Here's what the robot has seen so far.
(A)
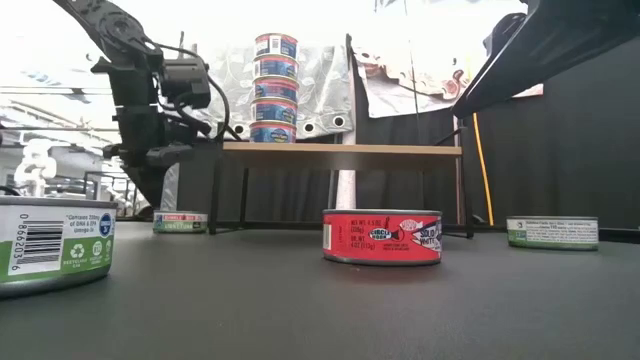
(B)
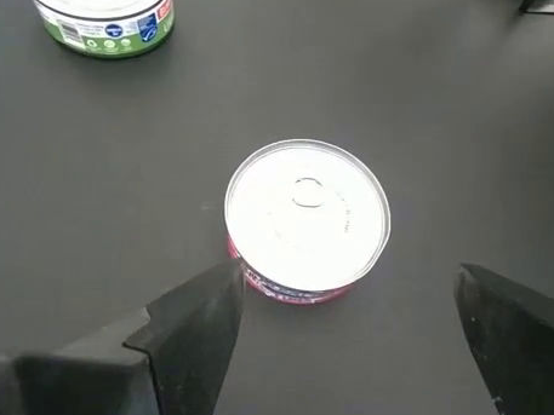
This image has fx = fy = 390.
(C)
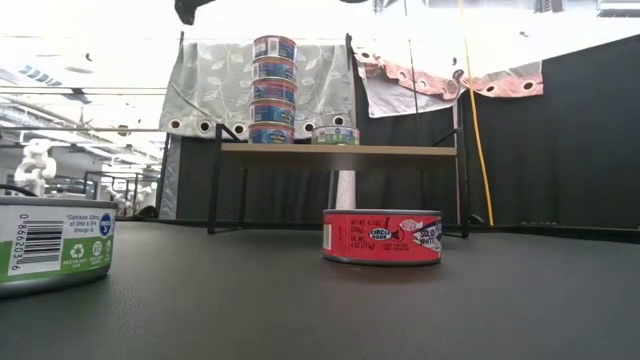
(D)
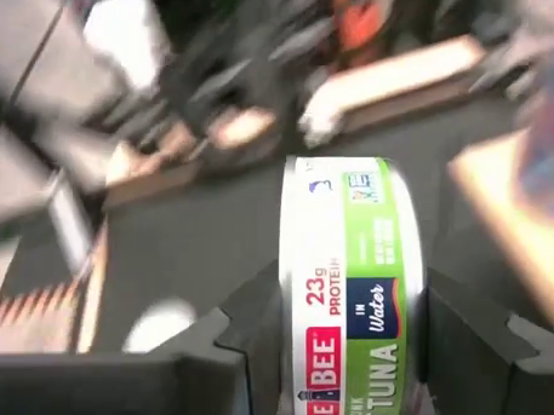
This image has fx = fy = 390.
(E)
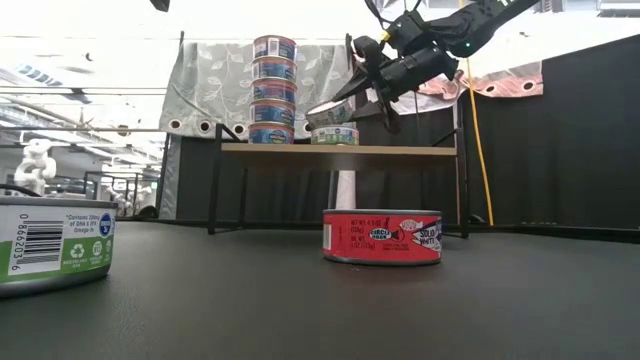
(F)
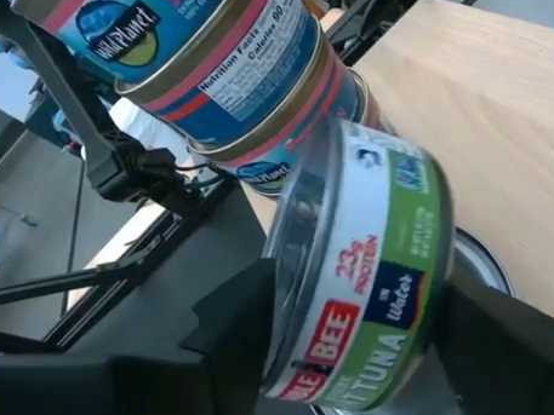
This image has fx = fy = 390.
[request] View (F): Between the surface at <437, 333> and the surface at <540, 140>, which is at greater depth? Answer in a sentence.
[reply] The surface at <540, 140> sits farther back.
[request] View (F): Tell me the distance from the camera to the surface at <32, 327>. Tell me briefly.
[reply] About 3304 mm.
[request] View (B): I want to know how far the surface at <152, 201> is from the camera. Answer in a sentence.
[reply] I'd say 230 mm.
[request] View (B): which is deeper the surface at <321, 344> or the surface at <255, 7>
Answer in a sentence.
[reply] My answer is the surface at <255, 7>.
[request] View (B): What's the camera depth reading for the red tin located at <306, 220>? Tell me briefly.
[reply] Roughly 199 mm.
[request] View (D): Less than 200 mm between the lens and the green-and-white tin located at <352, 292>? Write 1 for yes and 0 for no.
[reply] 1
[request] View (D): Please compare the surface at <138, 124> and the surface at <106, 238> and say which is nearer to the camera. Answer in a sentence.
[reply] That's the surface at <138, 124>.
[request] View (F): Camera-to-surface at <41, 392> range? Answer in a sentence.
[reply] The surface at <41, 392> sits about 38 mm away.
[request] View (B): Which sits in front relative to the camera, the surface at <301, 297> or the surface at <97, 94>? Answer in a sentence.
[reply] It looks like the surface at <301, 297> is nearer.
